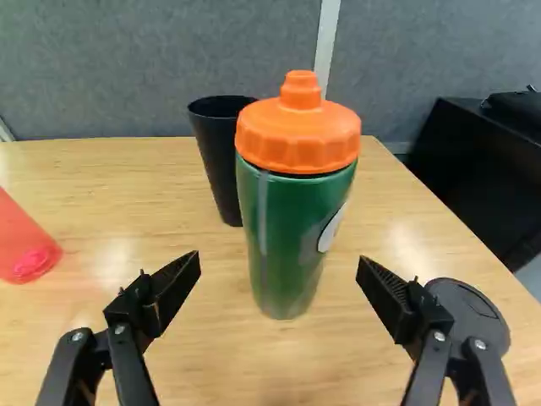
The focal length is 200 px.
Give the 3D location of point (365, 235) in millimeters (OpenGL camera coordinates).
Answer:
(132, -37, -307)

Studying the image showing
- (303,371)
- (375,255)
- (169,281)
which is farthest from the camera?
(375,255)

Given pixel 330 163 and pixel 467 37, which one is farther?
pixel 467 37

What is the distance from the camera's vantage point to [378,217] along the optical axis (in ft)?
1.104

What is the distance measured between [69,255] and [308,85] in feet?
1.171

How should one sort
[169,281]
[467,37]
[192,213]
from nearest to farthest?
[169,281]
[192,213]
[467,37]

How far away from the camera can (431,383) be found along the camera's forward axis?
8.2cm

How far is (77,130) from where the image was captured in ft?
1.756

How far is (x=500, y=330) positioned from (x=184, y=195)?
0.464 meters

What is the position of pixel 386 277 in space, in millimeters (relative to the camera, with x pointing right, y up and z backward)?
(77, -48, -144)

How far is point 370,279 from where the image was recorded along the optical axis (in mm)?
160

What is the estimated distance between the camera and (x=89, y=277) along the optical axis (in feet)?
0.793

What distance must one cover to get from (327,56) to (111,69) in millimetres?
510

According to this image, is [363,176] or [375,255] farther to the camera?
[363,176]

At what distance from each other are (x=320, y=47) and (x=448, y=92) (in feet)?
1.287

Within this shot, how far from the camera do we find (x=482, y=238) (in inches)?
17.82

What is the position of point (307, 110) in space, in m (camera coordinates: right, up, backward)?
(0.014, 0.049, -0.098)

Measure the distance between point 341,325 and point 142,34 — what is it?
64.9 centimetres

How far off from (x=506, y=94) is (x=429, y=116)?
0.163m

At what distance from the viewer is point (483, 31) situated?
18.21 inches

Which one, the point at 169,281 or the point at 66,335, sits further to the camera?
the point at 169,281

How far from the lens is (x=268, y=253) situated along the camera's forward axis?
14.0cm

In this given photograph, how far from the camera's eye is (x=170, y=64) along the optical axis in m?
0.463
